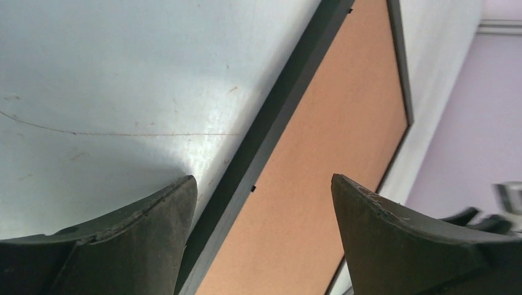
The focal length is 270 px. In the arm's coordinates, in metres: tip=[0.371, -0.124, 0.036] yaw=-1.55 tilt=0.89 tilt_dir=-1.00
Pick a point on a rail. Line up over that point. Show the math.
Rail: at (290, 92)
Where the gripper would land: (231, 165)
Error right in the picture ≈ 0.046 m
Error up in the picture ≈ 0.039 m
Picture right, in the arm's axes = (cos(yaw), sin(yaw)) = (cos(-1.55), sin(-1.55)) = (0.021, -1.000)
Picture up, in the arm's axes = (-sin(yaw), cos(yaw)) = (1.000, 0.021)
Move = error right × picture right + error up × picture up = 0.046 × (0.021, -1.000) + 0.039 × (1.000, 0.021) = (0.040, -0.045) m
Target = tip + move = (0.371, -0.124) + (0.040, -0.045) = (0.411, -0.169) m
Distance to move = √(0.040² + (-0.045)²) = 0.060 m
Already lined up (within 0.02 m)? 0.060 ≥ 0.02, so no
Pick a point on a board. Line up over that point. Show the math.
Board: at (345, 123)
Where the gripper would land: (231, 165)
Error right in the picture ≈ 0.149 m
Error up in the picture ≈ -0.013 m (measured in the arm's xy plane; from this camera angle, the point appears above the landing spot)
Picture right, in the arm's axes = (cos(yaw), sin(yaw)) = (cos(-1.55), sin(-1.55)) = (0.021, -1.000)
Picture up, in the arm's axes = (-sin(yaw), cos(yaw)) = (1.000, 0.021)
Move = error right × picture right + error up × picture up = 0.149 × (0.021, -1.000) + (-0.013) × (1.000, 0.021) = (-0.010, -0.149) m
Target = tip + move = (0.371, -0.124) + (-0.010, -0.149) = (0.361, -0.273) m
Distance to move = √((-0.010)² + (-0.149)²) = 0.149 m
Already lined up (within 0.02 m)? 0.149 ≥ 0.02, so no
